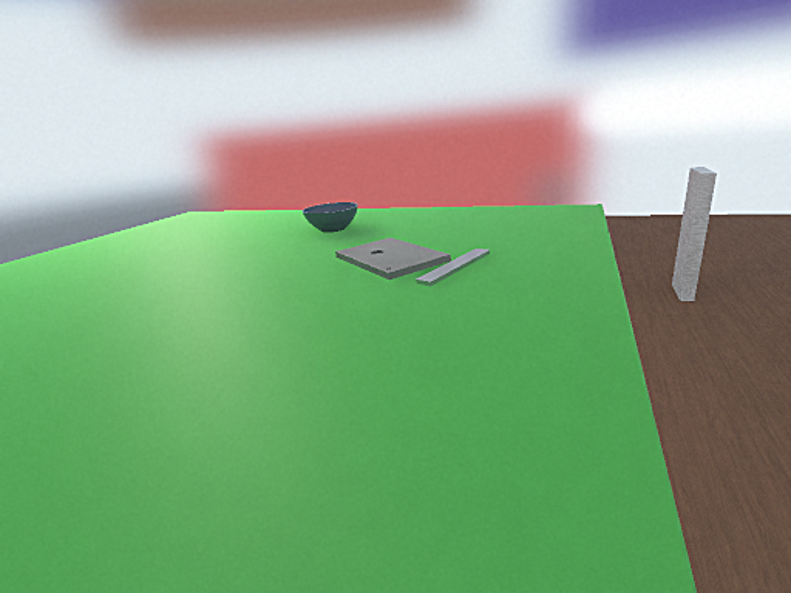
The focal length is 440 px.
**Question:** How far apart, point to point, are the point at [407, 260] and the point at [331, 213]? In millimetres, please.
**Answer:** 249

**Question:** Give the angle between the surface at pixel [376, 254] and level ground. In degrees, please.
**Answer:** 0

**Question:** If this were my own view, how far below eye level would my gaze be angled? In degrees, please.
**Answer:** 22

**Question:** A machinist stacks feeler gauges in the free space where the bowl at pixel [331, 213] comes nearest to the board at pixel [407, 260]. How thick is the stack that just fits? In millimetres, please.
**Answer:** 127

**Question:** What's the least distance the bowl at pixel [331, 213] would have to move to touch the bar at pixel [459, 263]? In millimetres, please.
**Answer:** 271

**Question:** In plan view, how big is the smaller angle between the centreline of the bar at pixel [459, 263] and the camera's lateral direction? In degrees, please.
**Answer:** 50

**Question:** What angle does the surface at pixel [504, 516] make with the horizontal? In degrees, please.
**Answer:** 0

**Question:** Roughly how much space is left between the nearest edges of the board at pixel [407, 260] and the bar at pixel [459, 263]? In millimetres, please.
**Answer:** 10

